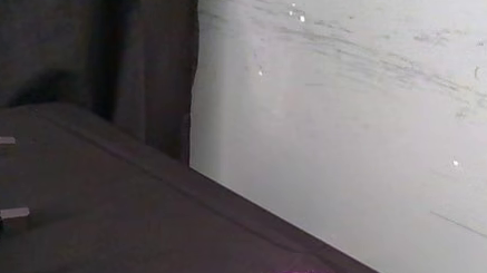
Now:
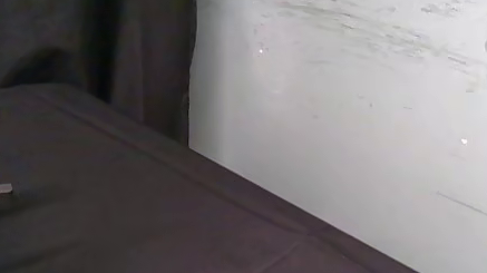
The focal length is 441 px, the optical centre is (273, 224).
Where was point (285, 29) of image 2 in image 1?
[284, 53]
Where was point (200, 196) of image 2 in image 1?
[202, 216]
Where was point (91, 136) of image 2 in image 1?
[96, 156]
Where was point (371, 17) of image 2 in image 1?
[366, 43]
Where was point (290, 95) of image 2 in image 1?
[288, 115]
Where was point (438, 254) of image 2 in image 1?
[431, 271]
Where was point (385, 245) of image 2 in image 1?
[380, 262]
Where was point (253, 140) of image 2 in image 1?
[252, 158]
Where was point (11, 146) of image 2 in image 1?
[19, 165]
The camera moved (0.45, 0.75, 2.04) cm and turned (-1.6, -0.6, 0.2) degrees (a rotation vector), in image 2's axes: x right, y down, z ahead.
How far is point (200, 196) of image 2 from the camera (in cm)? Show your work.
Same point in image 1: (202, 216)
Lens distortion: small
Without the rotation = (202, 216) rotated by (1.6, 0.6, -0.2) degrees = (207, 204)
Shift in y = 204 - 196 = 8 px, too small to triangulate
Depth ≈ 50.4 cm
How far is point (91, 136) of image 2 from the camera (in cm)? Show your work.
Same point in image 1: (96, 156)
Lens distortion: small
Without the rotation = (96, 156) rotated by (1.6, 0.6, -0.2) degrees = (100, 144)
Shift in x = 100 - 91 = 9 px, too small to triangulate
Depth ≈ 60.5 cm
